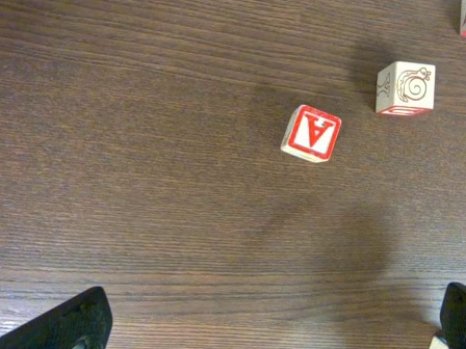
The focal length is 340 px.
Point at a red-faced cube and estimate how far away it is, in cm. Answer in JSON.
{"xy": [313, 130], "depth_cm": 22.4}
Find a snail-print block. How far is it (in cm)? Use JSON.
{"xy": [406, 80], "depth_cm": 23.2}
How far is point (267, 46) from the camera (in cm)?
25.1
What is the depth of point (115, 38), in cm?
23.7
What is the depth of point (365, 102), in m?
0.262
